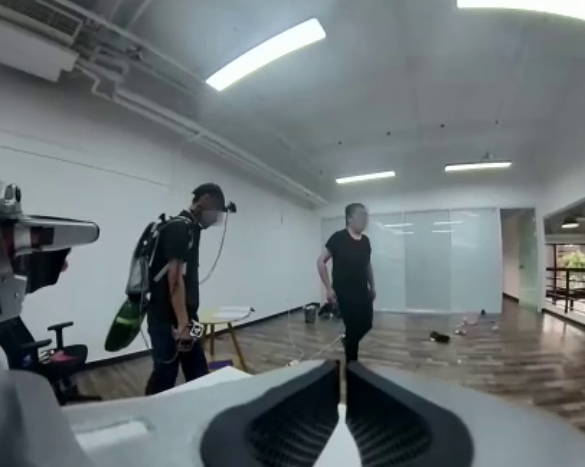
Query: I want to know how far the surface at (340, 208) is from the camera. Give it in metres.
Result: 5.231 m
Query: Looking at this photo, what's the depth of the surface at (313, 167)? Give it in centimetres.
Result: 490.9 cm
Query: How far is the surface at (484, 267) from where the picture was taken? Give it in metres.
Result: 3.296 m
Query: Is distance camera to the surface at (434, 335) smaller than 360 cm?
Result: Yep
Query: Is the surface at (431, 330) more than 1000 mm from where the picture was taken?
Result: Yep
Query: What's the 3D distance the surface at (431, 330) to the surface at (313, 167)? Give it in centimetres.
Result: 405.4 cm
